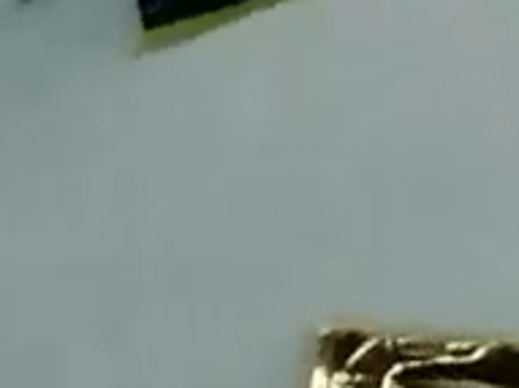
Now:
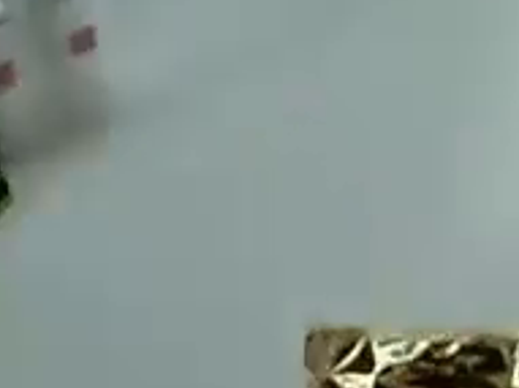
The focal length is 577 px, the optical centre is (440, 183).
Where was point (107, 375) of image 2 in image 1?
out of view
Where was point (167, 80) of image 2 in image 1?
out of view
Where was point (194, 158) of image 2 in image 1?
out of view
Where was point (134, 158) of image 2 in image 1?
out of view
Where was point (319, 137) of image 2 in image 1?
out of view
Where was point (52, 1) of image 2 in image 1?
out of view
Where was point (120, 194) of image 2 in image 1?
out of view
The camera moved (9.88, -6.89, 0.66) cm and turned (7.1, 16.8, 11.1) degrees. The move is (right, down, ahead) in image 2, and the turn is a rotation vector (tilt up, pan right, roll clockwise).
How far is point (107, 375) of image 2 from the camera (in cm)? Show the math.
Same point in image 1: out of view, so can't triangulate
Depth: about 18.0 cm
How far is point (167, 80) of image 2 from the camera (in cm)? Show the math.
Same point in image 1: out of view, so can't triangulate
Depth: about 31.5 cm
